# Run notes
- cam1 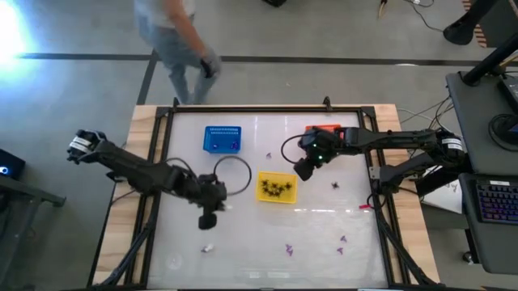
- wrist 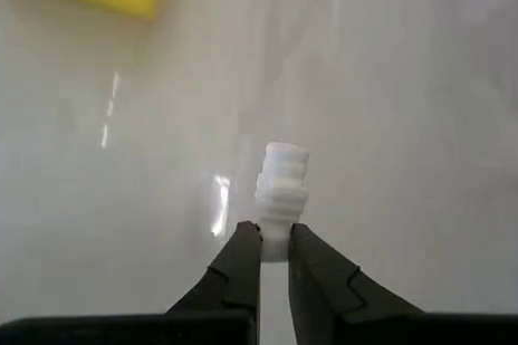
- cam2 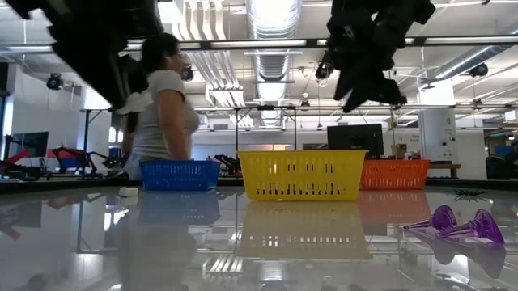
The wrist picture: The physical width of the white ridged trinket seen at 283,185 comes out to 1.5 cm.
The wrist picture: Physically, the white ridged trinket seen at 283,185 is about 3.4 cm in length.
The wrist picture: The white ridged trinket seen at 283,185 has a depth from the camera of 10.5 cm.
